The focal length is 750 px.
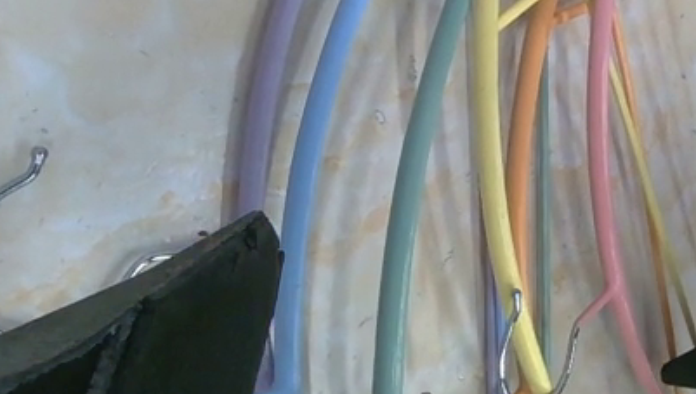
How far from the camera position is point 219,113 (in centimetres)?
26.7

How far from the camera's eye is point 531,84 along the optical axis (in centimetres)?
32.1

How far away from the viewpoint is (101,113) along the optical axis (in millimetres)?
248

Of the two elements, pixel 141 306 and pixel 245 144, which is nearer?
pixel 141 306

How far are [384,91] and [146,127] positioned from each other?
0.304ft

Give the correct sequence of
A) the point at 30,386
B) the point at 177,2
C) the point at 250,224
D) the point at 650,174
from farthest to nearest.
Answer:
1. the point at 650,174
2. the point at 177,2
3. the point at 250,224
4. the point at 30,386

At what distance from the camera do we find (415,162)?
0.880 ft

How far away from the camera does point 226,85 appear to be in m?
0.27

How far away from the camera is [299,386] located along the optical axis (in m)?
0.27

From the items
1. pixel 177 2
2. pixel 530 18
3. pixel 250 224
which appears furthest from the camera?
pixel 530 18

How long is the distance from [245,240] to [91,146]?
5.06 inches

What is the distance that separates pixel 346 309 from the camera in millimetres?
299

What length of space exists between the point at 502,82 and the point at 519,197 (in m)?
0.05

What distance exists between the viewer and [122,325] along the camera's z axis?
98mm

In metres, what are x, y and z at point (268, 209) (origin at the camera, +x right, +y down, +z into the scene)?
(-0.027, 0.004, 0.278)

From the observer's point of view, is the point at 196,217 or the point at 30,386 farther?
the point at 196,217

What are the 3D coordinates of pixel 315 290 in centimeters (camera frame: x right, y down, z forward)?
(-1.1, 3.4, 29.0)

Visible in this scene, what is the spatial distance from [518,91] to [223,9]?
0.13 m

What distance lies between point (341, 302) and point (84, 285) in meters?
0.09

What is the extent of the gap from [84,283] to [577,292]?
22.8cm

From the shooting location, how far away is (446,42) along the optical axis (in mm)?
278

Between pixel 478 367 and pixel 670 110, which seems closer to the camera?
pixel 478 367

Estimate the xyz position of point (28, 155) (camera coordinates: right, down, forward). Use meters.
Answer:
(-0.091, -0.013, 0.239)
